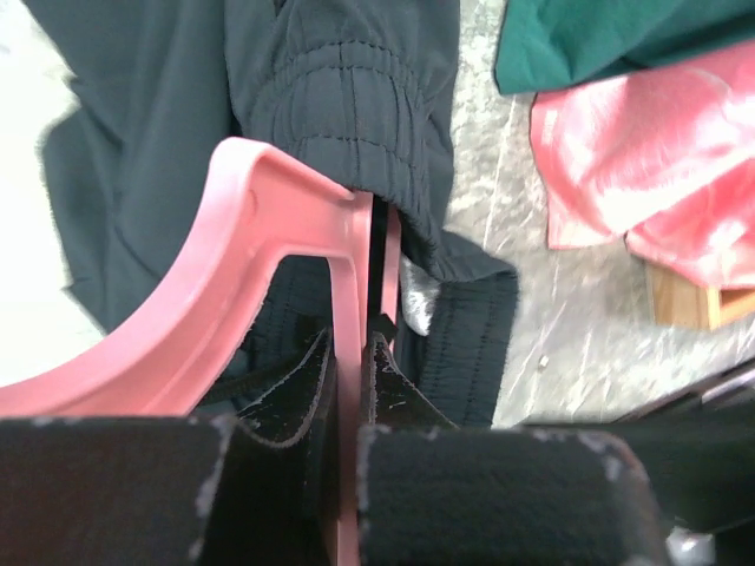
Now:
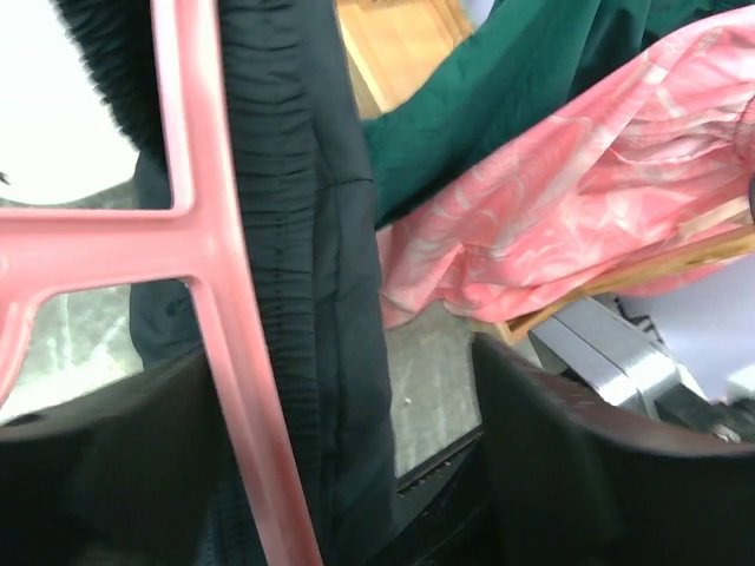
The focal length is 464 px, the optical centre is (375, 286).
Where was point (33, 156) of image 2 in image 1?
out of view
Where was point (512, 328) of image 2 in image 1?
[722, 303]
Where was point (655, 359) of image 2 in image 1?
out of view
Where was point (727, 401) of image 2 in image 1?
out of view
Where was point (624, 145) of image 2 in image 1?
out of view
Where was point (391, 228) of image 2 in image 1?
[637, 78]
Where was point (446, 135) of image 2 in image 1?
out of view
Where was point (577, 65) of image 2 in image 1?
out of view
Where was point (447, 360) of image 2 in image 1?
[607, 318]
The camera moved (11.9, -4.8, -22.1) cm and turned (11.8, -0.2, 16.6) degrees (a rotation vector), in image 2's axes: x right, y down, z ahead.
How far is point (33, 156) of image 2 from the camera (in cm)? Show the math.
Match in image 1: out of view, so can't triangulate
Estimated depth ~ 43.4 cm
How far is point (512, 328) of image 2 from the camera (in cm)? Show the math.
Match in image 1: (722, 303)
Lens distortion: small
Without the rotation = (722, 303) rotated by (-11.8, 0.2, -16.6) degrees = (731, 297)
Disparity in x = 731 - 512 = 219 px
Pixels from centre = 731 - 375 = 356 px
Depth = (focal length * move right - pixels from centre * move ahead) / disparity = (464 * 11.9 - 356 * (-22.1)) / 219 = (5521.6 - (-7867.6)) / 219 = 13389.2 / 219 = 61.1 cm
